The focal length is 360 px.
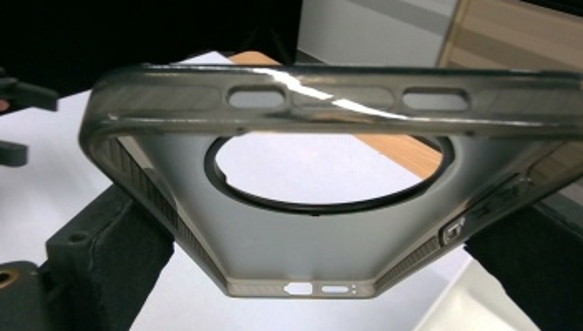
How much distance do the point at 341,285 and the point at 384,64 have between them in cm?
159.4

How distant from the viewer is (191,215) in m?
0.085

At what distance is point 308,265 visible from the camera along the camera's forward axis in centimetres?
13.3

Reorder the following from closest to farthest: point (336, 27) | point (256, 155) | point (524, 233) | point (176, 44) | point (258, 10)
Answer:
point (524, 233), point (256, 155), point (176, 44), point (258, 10), point (336, 27)

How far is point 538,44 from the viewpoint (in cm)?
119.8

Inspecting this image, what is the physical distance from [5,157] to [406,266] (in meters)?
0.351

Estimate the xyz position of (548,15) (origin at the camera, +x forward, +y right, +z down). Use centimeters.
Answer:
(114.8, 82.2, -47.8)

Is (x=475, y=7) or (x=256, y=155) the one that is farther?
(x=475, y=7)

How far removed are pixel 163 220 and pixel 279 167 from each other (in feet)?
1.278

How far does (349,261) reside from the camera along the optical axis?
0.406 ft

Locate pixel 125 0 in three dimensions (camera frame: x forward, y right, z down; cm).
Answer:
(104.1, -48.9, -48.4)

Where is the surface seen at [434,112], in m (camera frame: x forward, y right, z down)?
(0.048, 0.019, -0.007)

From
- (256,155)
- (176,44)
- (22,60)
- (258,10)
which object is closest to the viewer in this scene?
(256,155)

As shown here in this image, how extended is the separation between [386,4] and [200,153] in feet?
5.353

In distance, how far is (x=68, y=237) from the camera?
0.209 ft

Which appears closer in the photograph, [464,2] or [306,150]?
[306,150]

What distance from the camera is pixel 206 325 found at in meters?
0.311

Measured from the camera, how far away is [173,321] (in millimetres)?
312

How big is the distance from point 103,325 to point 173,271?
0.982 ft

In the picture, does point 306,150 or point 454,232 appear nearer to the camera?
point 454,232

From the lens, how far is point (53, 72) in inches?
39.18

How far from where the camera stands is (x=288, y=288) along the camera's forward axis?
16.6 cm
